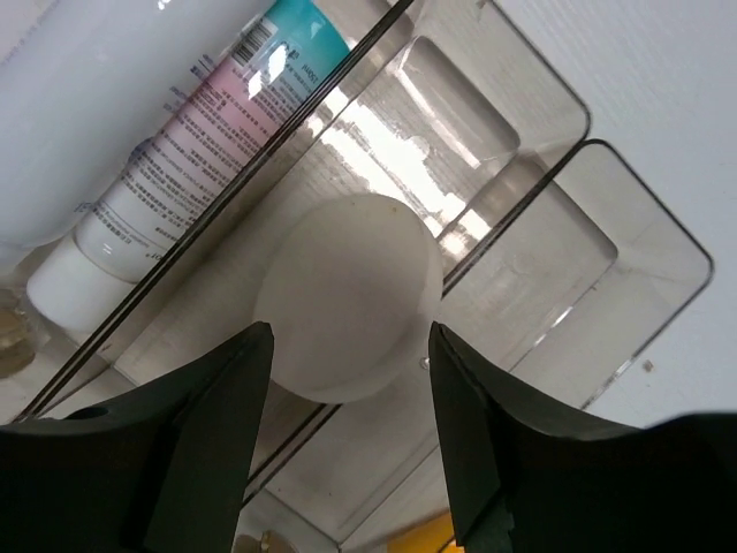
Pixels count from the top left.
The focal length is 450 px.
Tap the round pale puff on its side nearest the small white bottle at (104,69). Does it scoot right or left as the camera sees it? right
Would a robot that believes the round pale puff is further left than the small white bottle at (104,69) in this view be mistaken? yes
